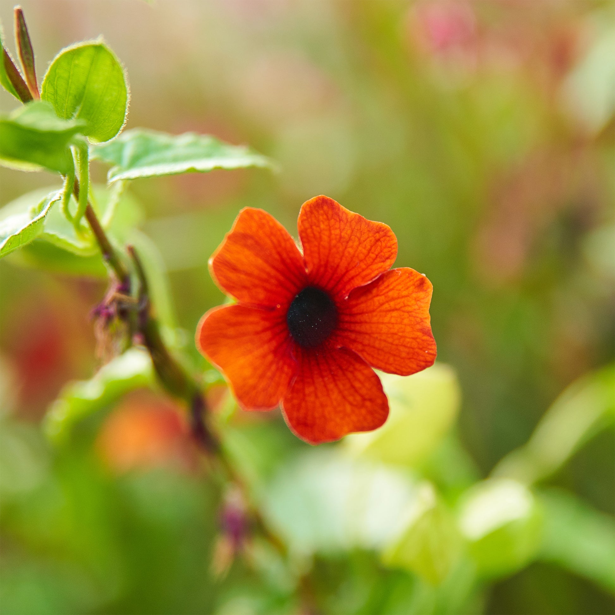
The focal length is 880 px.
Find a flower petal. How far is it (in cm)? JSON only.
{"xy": [390, 322], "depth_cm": 13.8}
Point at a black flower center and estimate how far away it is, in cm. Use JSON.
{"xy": [312, 317], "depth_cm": 14.3}
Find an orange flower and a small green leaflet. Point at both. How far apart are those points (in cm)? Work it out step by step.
Orange flower: at (316, 318), depth ≈ 14.3 cm
Small green leaflet: at (171, 154), depth ≈ 14.3 cm
Difference across the image ≈ 3.5 cm
Depth difference = 14.3 − 14.3 = 0.0 cm
Total distance = √(difference across the image² + depth difference²) = √(3.5² + 0.0²) = 3.5 cm
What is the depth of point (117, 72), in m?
0.12
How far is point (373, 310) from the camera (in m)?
0.14
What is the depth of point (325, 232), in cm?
13.4
